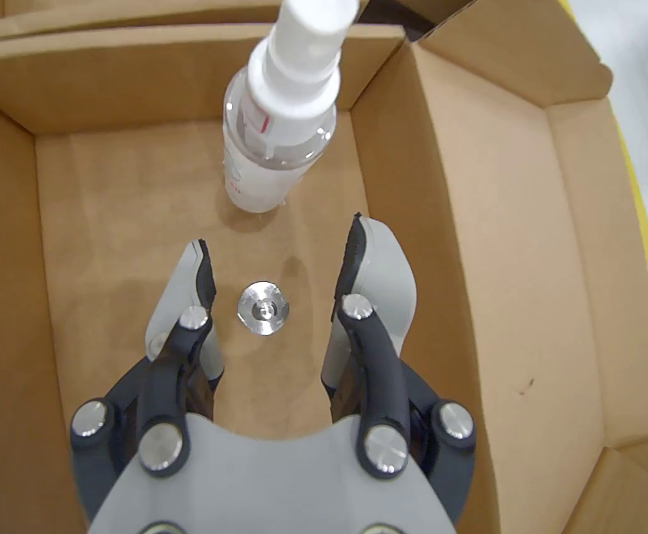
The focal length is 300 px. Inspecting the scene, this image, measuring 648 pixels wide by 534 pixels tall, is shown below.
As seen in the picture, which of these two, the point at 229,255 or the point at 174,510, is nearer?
the point at 174,510

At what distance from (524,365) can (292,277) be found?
0.143 metres

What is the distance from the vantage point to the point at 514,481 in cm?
16.5

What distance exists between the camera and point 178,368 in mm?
72

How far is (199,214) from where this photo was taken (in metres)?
0.175

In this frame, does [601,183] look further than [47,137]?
Yes

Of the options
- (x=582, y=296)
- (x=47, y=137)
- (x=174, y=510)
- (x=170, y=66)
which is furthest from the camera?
(x=582, y=296)

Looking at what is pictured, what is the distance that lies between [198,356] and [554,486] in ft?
0.797

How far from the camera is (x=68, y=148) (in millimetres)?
152

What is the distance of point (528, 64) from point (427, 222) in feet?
0.448

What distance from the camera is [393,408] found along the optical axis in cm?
6.9

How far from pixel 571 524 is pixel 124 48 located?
385 millimetres

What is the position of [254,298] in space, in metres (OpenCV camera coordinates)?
(-0.044, 0.019, 0.184)

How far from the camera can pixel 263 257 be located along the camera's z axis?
18.7cm

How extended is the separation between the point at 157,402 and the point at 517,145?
25.3 cm

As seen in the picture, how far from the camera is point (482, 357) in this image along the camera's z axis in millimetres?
155

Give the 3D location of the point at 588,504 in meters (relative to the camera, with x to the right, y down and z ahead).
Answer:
(0.193, 0.173, 0.226)

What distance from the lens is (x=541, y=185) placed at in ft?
0.757

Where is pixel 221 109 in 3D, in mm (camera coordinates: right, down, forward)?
(-63, -97, 170)

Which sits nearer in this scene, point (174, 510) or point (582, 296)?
point (174, 510)

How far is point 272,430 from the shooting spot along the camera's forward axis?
187 millimetres

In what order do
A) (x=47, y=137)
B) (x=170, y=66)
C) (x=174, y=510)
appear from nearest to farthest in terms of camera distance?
(x=174, y=510) → (x=170, y=66) → (x=47, y=137)

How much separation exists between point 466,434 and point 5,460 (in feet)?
0.567
